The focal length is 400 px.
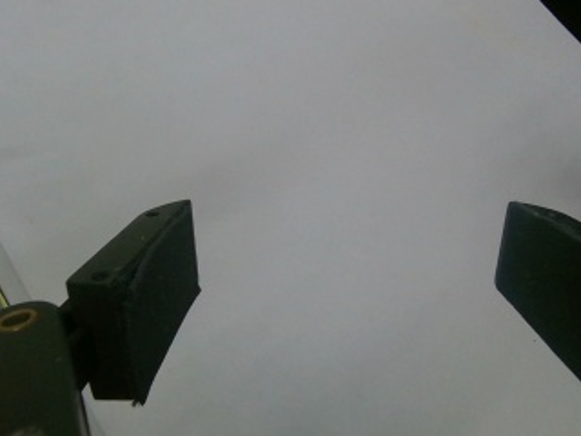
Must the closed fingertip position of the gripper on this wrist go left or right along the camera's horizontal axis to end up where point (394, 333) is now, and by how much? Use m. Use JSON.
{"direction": "right", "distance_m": 0.048}

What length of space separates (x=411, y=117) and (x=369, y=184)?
0.265ft

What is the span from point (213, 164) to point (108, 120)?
65mm

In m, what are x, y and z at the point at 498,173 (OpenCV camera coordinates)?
(0.171, -0.037, 0.316)

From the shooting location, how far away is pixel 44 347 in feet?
0.196

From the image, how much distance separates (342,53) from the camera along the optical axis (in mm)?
315

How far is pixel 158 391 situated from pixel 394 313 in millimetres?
138

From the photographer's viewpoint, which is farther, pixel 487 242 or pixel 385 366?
pixel 487 242

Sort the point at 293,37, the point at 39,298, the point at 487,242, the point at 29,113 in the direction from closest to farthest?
1. the point at 39,298
2. the point at 29,113
3. the point at 487,242
4. the point at 293,37

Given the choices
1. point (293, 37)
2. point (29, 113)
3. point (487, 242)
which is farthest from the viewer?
point (293, 37)

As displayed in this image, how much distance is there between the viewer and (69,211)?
0.683 feet

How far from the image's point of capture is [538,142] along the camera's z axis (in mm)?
349

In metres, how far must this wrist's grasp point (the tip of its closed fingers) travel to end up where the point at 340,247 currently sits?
0.136

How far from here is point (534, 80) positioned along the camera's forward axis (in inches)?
15.17

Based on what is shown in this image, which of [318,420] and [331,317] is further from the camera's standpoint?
[331,317]

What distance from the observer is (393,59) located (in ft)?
1.087

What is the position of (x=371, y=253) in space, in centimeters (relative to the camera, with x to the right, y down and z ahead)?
(5.2, 2.3, 25.0)

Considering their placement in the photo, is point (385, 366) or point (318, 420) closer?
point (318, 420)

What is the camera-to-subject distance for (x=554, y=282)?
0.083 m

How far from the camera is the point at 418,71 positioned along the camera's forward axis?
335mm

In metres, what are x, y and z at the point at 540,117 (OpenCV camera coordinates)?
(0.239, -0.096, 0.364)

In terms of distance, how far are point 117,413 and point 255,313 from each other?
0.077 m

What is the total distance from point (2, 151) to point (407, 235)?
24.0 cm

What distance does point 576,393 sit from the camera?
0.255 metres

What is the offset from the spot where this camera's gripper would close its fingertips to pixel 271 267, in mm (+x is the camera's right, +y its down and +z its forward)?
(-25, 27, 116)

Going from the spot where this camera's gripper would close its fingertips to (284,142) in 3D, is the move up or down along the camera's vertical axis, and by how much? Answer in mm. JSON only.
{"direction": "up", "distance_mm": 52}

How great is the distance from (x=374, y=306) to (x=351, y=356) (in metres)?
0.034
